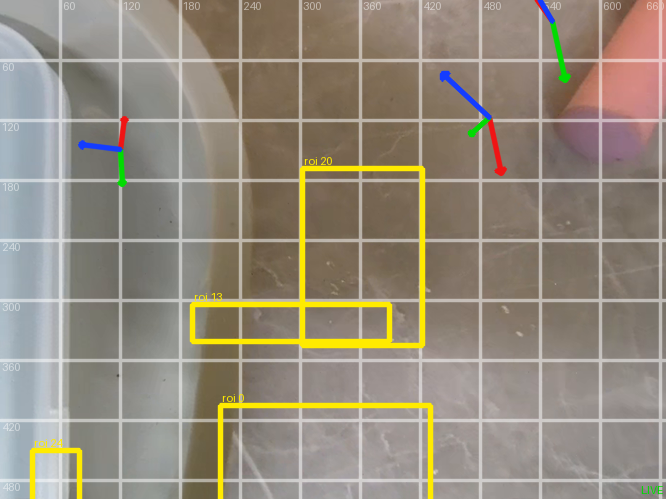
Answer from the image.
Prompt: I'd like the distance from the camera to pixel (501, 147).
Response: Looks like 179 mm.

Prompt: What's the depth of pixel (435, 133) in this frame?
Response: Approximately 174 mm.

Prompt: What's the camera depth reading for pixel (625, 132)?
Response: Approximately 165 mm.

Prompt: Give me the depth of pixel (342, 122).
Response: Pixel (342, 122) sits about 168 mm away.

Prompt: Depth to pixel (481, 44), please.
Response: 179 mm from the camera.

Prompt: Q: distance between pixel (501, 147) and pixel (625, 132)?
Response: It comes to 34 mm.

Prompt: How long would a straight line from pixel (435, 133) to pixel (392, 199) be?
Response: Around 26 mm, point to point.

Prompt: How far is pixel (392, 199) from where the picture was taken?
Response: About 171 mm.

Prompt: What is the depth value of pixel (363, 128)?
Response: The depth is 170 mm.

